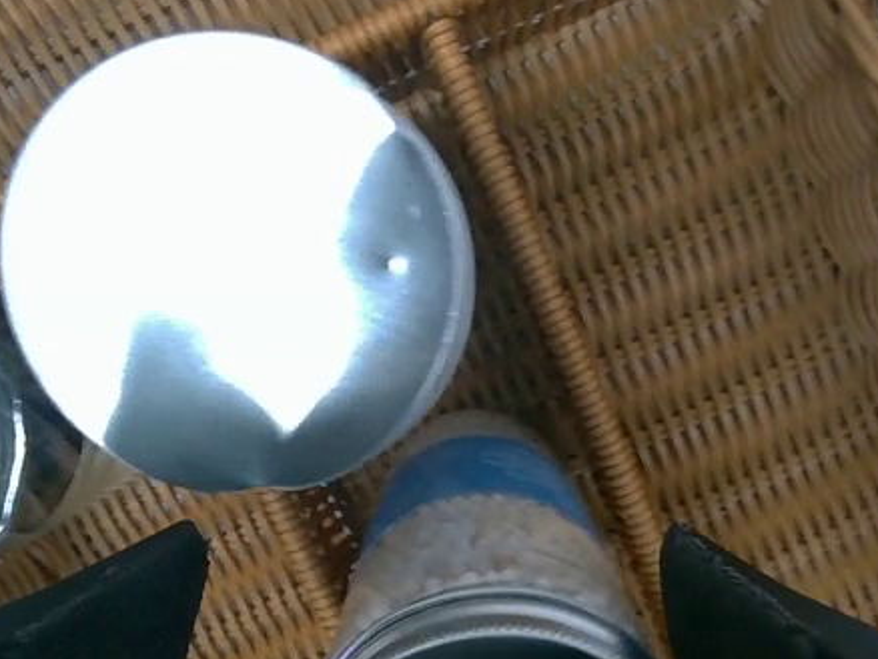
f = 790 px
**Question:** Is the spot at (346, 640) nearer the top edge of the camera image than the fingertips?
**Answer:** No.

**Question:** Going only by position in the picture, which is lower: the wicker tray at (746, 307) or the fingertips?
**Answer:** The fingertips.

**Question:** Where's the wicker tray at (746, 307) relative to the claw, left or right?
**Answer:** Right.

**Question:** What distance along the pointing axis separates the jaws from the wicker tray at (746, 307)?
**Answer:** 0.106 m.

